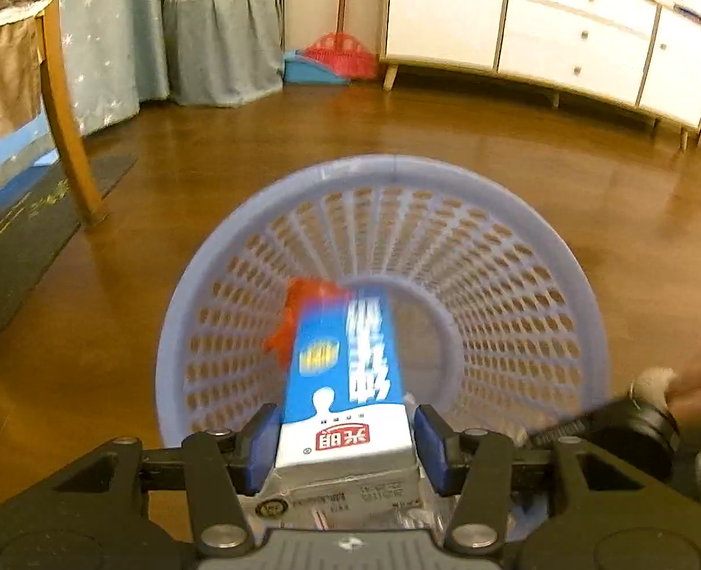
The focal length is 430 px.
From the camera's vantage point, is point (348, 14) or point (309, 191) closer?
point (309, 191)

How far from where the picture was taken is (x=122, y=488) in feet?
0.220

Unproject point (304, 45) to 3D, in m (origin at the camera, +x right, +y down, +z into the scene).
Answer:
(-0.171, -0.894, 1.412)

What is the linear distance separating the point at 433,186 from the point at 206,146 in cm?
88.5

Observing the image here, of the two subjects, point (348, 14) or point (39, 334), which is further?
point (348, 14)

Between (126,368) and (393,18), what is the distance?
1.251 meters

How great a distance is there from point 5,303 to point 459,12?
4.595 ft

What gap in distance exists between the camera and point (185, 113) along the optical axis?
3.782ft

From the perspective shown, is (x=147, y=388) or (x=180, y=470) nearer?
(x=180, y=470)

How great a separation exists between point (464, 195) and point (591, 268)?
1.851ft

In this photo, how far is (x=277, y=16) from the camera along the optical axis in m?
1.172

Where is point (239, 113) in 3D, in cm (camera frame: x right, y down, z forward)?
(-31.8, -49.5, 113.3)

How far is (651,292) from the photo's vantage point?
609 millimetres

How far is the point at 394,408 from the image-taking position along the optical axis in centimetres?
12.8

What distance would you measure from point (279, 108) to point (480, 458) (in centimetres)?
124.7

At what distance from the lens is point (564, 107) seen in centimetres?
144.0

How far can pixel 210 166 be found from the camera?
0.857m

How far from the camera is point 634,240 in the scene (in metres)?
0.735

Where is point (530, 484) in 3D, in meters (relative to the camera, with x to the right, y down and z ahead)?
(0.041, 0.045, 0.084)

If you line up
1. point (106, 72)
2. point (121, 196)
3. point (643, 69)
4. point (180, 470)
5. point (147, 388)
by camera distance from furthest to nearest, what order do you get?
point (643, 69), point (106, 72), point (121, 196), point (147, 388), point (180, 470)

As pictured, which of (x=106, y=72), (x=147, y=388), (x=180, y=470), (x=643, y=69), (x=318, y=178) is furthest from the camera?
(x=643, y=69)

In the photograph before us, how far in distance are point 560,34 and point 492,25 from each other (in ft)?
0.820

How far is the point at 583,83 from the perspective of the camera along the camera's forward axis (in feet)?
4.114
